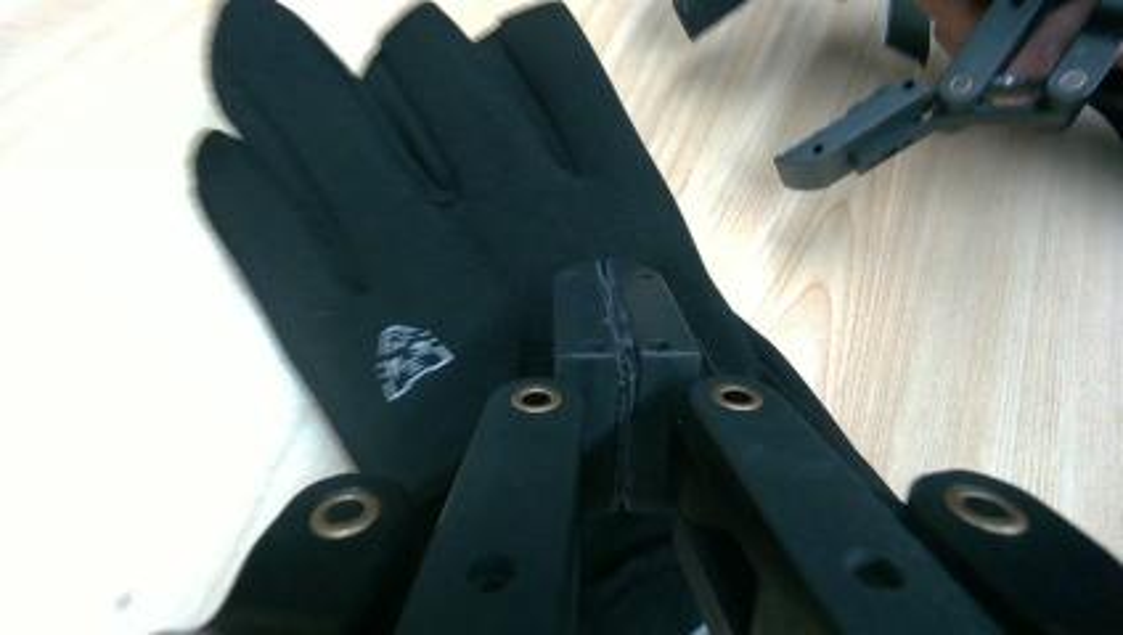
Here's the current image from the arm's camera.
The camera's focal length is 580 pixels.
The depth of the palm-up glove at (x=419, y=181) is 18 centimeters.
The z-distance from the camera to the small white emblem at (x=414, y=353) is 15 centimeters.
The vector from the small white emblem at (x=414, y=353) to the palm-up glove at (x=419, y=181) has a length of 6 centimeters.
